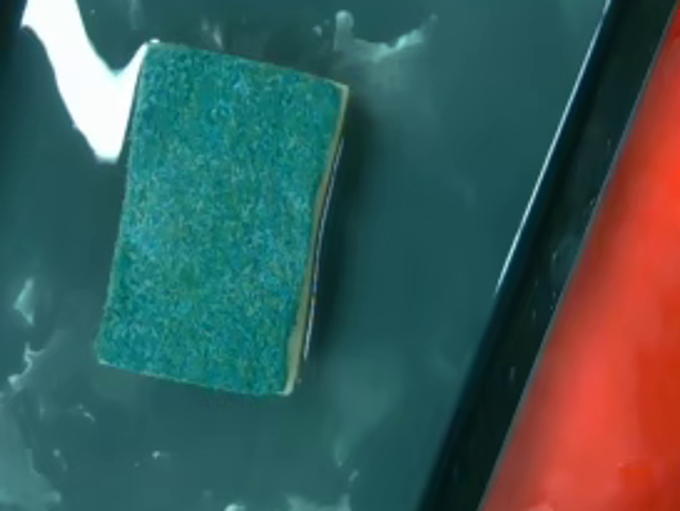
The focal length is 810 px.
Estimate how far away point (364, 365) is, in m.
0.258
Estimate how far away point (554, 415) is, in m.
0.268
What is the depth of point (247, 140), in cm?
21.6
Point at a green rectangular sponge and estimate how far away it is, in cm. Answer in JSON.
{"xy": [222, 220], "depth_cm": 21.8}
